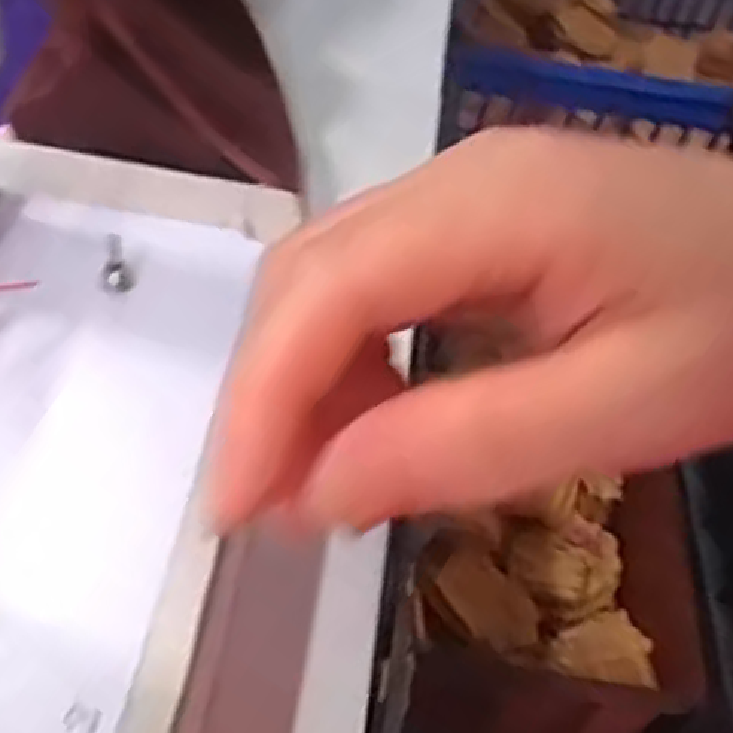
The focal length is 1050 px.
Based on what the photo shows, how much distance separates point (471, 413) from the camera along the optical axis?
177mm

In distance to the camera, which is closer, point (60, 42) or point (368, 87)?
point (60, 42)

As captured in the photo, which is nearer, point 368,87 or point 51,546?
point 51,546

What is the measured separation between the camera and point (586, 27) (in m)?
1.555

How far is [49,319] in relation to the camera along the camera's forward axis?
0.253 meters

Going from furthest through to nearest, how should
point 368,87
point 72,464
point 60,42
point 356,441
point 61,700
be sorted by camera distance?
point 368,87, point 60,42, point 72,464, point 61,700, point 356,441

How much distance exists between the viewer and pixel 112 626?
20.6cm

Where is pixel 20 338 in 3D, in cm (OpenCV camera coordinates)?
(-8.4, -0.7, 24.8)

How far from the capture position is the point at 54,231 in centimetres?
27.0

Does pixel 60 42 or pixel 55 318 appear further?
pixel 60 42

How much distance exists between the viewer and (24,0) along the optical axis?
399mm

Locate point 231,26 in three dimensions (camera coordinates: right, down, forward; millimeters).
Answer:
(-51, -128, 385)

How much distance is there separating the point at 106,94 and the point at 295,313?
224mm

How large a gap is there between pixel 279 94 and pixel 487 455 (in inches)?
10.00

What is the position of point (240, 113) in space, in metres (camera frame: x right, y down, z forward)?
(-0.046, -0.092, 0.374)

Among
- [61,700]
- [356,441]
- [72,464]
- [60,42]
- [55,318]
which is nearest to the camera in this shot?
[356,441]

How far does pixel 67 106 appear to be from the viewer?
0.363m

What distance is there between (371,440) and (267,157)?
0.728ft

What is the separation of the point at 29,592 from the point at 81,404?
0.048 meters

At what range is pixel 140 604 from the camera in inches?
8.24

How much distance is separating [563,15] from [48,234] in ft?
4.685

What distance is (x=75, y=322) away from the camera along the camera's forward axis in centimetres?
25.4

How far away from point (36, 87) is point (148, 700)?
0.244 metres
